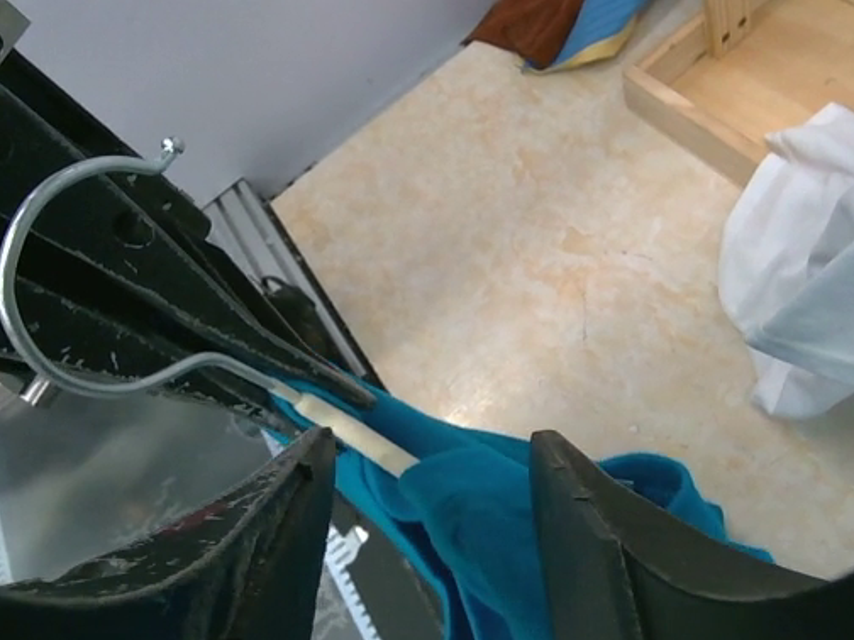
remaining TCP advance to the silver hook? Measure in m. Digits only.
=> 0.019
To grab the silver hook, do I steer left or right?
=> left
